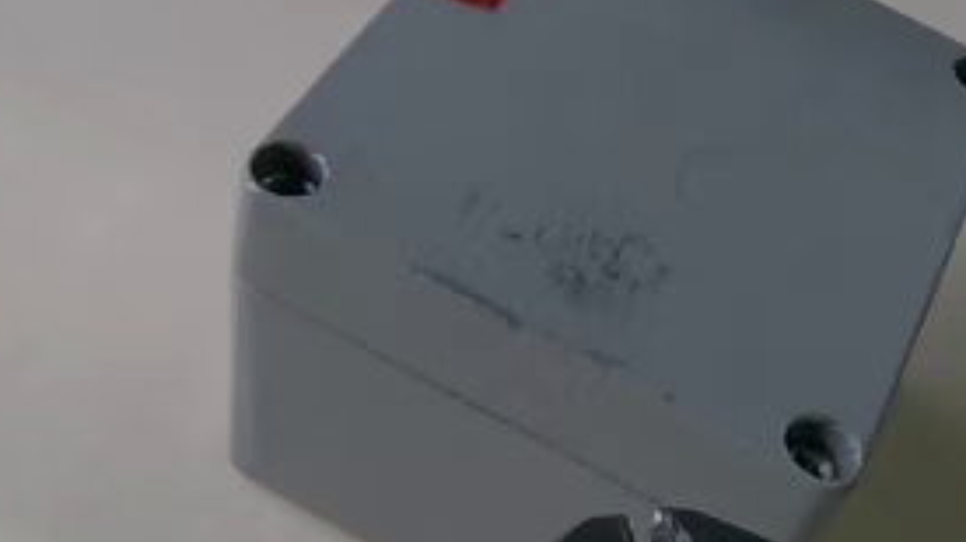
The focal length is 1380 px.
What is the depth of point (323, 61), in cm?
23.3
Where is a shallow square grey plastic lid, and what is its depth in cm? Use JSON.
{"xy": [684, 162], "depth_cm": 15.9}
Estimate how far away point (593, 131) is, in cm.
15.8
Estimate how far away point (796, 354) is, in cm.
14.6
